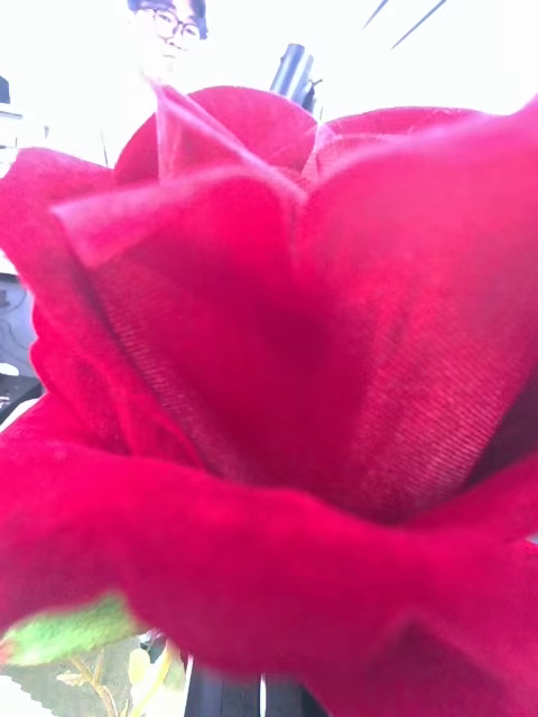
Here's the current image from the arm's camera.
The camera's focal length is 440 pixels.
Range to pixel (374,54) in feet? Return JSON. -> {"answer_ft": 11.7}
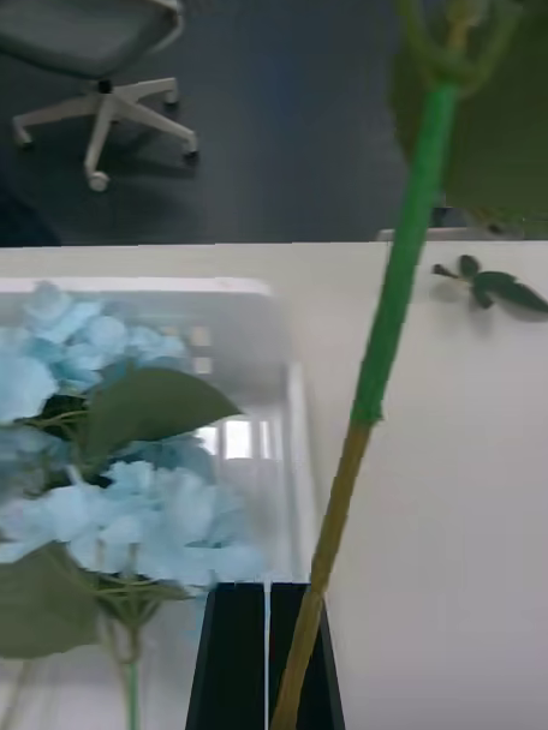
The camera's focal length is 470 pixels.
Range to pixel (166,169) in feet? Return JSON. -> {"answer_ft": 5.8}
